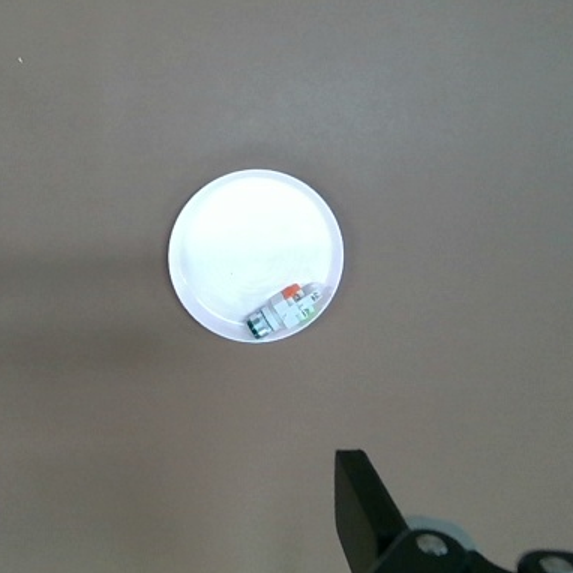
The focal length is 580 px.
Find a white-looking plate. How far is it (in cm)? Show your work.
Position in the image: (254, 234)
Edge pixels: (168, 256), (342, 256)
Size in the image = 342 − 168 = 174 px
True size ≈ 18.5 cm
Distance = focal length × true size / size in the image = 580 × 18.5 / 174 = 61.7 cm
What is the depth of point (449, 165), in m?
0.613
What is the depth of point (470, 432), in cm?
65.2
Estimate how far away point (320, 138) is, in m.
0.612
